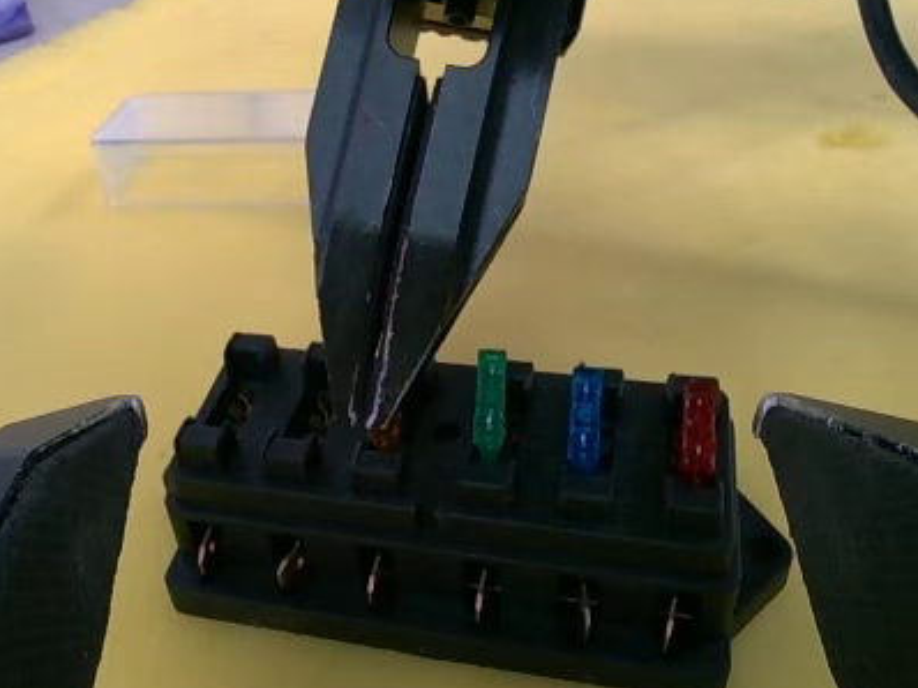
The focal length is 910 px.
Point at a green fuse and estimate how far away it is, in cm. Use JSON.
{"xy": [490, 421], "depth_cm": 14.3}
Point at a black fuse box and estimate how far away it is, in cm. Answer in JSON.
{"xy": [619, 573], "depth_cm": 13.5}
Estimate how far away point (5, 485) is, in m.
0.073
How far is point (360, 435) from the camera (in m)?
0.153
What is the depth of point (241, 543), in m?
0.157
